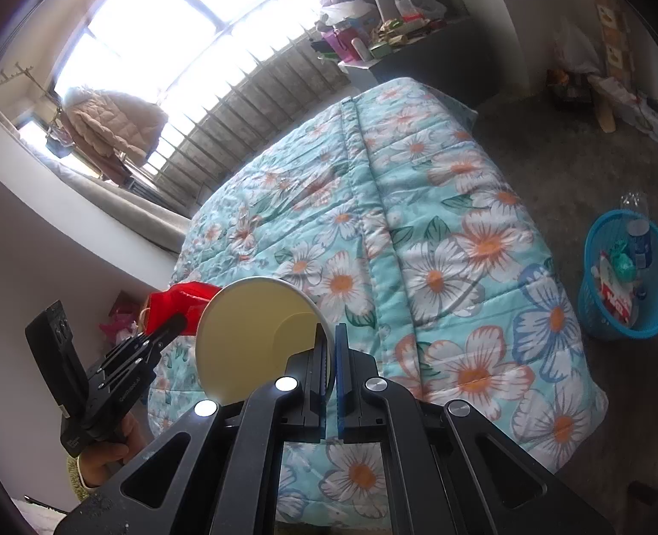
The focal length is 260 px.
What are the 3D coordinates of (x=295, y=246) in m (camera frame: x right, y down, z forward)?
(-0.037, -0.023, 0.292)

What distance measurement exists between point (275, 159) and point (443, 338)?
424mm

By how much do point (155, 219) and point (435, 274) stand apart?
1.60 m

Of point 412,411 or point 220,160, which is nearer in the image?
point 412,411

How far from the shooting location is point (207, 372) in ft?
0.43

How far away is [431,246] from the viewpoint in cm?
20.4

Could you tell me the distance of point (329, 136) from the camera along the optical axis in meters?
0.37

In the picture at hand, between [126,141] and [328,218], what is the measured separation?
1.95 m

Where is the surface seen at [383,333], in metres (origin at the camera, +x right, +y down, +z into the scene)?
(0.040, 0.049, 0.188)

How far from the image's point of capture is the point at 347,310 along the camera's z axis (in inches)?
8.37

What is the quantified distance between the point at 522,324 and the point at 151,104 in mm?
2295

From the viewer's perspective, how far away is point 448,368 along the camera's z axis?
0.15 metres

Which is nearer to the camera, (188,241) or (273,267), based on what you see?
(273,267)

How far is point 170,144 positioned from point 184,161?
0.23 meters

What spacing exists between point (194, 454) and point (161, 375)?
436 mm

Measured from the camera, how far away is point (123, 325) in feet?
3.47

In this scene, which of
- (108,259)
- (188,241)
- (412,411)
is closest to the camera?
(412,411)

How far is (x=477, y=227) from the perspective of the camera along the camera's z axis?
185mm

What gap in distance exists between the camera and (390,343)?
0.594 feet

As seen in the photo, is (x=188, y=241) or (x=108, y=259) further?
(x=108, y=259)

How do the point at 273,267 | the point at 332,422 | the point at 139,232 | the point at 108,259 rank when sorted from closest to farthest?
1. the point at 332,422
2. the point at 273,267
3. the point at 108,259
4. the point at 139,232

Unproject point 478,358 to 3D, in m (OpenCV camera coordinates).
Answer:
(0.097, 0.059, 0.144)

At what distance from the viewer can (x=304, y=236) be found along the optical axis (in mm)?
290
